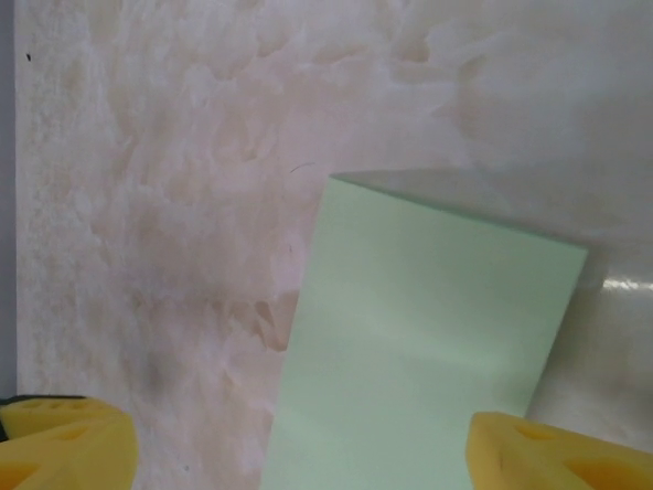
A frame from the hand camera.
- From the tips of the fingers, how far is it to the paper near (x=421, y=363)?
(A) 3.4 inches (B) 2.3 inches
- (B)
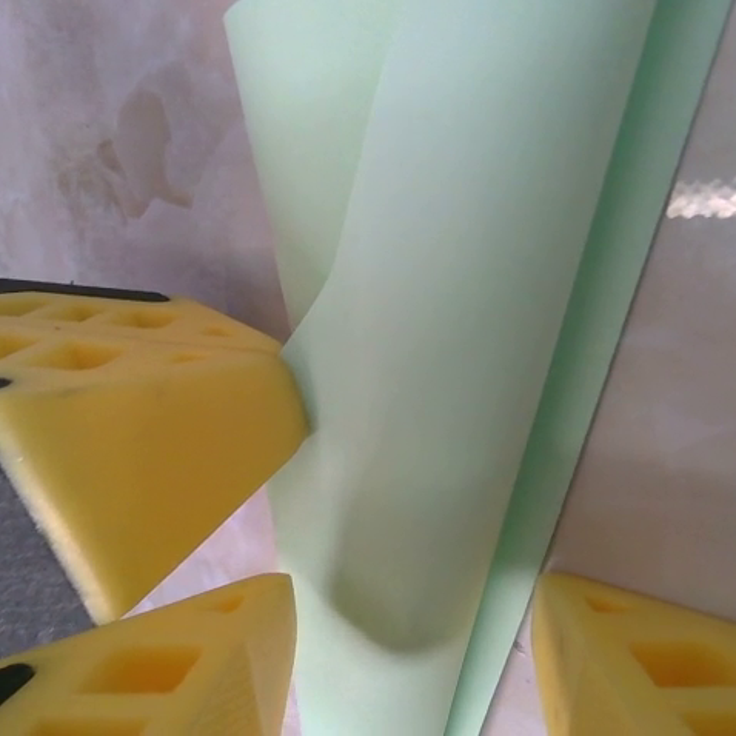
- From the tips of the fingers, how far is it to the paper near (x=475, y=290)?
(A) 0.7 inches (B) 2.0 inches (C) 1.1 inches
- (B)
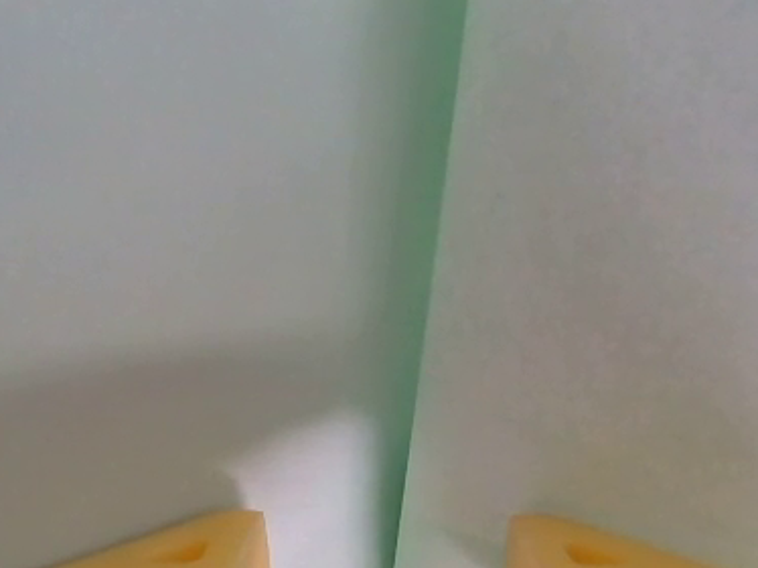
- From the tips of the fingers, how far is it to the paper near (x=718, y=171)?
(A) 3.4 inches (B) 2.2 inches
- (B)
